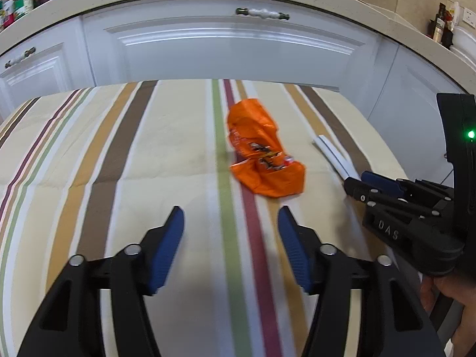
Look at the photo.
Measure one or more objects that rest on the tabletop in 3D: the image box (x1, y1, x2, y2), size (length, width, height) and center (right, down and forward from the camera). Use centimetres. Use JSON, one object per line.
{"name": "orange plastic wrapper", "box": [227, 99, 305, 198], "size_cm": [7.6, 2.9, 6.6], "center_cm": [2.0, -1.6, 16.3]}

